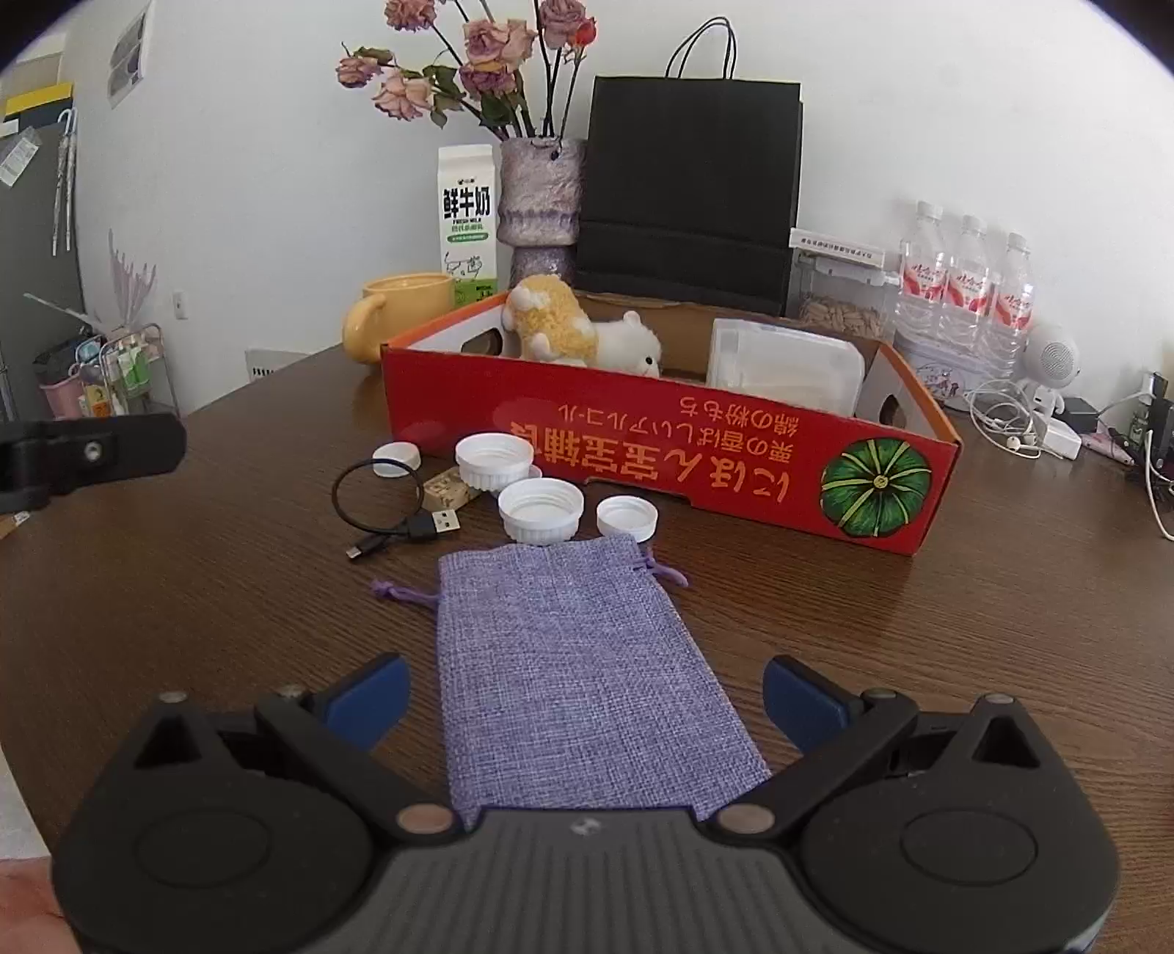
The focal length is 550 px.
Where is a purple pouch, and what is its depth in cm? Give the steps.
Location: (580, 693)
Endpoints: (441, 696), (712, 672)
Span in the image = sqrt((712 - 441)^2 + (696 - 672)^2) = 272 px
Actual span: about 9.8 cm
Depth = focal length * actual span / span in the image = 550 * 9.8 / 272 = 19.8 cm
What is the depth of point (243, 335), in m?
1.131
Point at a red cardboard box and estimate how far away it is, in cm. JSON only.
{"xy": [858, 478], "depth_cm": 25.1}
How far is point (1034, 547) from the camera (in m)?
0.282
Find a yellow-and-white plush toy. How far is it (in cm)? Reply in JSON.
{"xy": [544, 312], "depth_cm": 39.7}
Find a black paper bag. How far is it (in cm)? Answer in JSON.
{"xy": [690, 166], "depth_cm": 51.1}
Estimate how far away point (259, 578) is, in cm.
23.2
